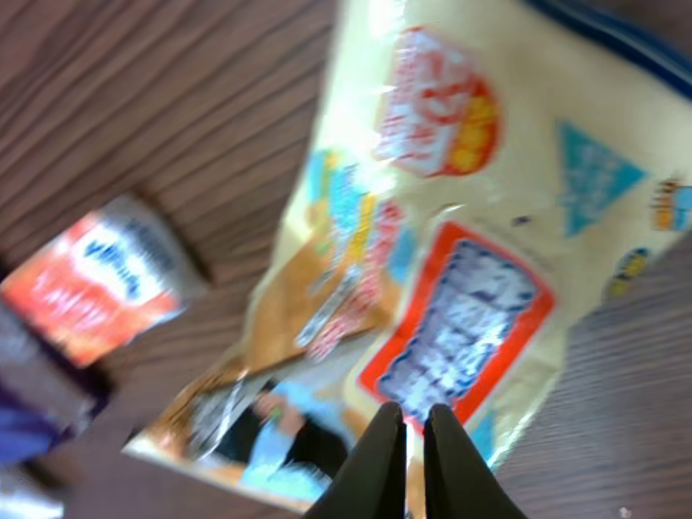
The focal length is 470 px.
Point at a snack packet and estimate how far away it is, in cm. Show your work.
Location: (110, 280)
Edges: (63, 234), (137, 333)
Size in pixels = sqrt((137 - 63)**2 + (333 - 234)**2) = 124 px
Physical size ~ 5.0 cm
Distance from the camera = focal length * physical size / size in pixels = 470 * 5.0 / 124 = 19.0 cm
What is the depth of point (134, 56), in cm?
17.1
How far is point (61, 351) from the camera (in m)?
0.241
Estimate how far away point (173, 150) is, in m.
0.186
